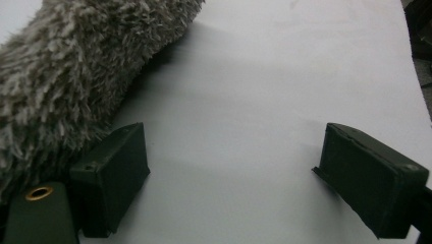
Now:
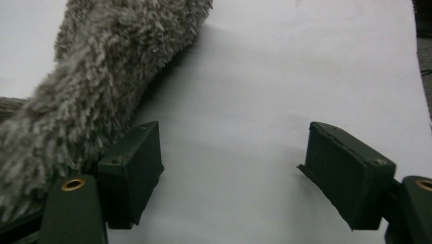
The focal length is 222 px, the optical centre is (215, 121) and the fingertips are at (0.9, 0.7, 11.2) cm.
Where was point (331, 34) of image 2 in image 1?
[327, 36]
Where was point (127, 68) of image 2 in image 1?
[103, 48]
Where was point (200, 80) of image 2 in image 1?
[190, 79]
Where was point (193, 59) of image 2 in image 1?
[182, 57]
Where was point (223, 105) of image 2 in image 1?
[216, 104]
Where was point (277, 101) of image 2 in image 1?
[274, 100]
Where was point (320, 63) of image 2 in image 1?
[317, 64]
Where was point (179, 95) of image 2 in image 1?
[168, 93]
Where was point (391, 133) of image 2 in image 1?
[394, 135]
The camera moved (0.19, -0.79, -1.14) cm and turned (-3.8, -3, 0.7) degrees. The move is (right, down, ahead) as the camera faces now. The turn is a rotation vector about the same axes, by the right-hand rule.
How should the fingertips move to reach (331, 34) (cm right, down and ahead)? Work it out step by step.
Match in image 1: (327, 36)
Lens distortion: small
With the camera's turn undone = (327, 36) rotated by (3.8, 3, -0.7) degrees = (344, 14)
Disparity in y = 14 - 34 = -20 px
Pixels from centre = 14 - 121 = -107 px
Depth = (focal length * move down - pixels from centre * move ahead) / disparity = (222 * (-0.79) - (-107) * (-1.14)) / (-20) = (-175.38 - 121.98) / (-20) = -297.36 / (-20) = 14.9 cm
Right of the camera = (x - centre x) * depth / focal length = (331 - 215) * 14.9 / 222 = 7.8 cm
Down from the camera = (y - centre y) * depth / focal length = (34 - 121) * 14.9 / 222 = -5.8 cm
Offset = (right, down, depth) - fingertips = (7.8, -5.8, 14.9) - (0.9, 0.7, 11.2) = (6.9, -6.5, 3.7) cm
Between the fingers? no
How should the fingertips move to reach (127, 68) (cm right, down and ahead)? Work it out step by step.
Match in image 1: (103, 48)
Lens distortion: small
With the camera's turn undone = (103, 48) rotated by (3.8, 3, -0.7) degrees = (114, 35)
Disparity in y = 35 - 68 = -33 px
Pixels from centre = 35 - 121 = -86 px
Depth = (focal length * move down - pixels from centre * move ahead) / disparity = (222 * (-0.79) - (-86) * (-1.14)) / (-33) = (-175.38 - 98.04) / (-33) = -273.42 / (-33) = 8.3 cm
Right of the camera = (x - centre x) * depth / focal length = (127 - 215) * 8.3 / 222 = -3.3 cm
Down from the camera = (y - centre y) * depth / focal length = (68 - 121) * 8.3 / 222 = -2.0 cm
Offset = (right, down, depth) - fingertips = (-3.3, -2.0, 8.3) - (0.9, 0.7, 11.2) = (-4.2, -2.7, -2.9) cm
Between the fingers? no
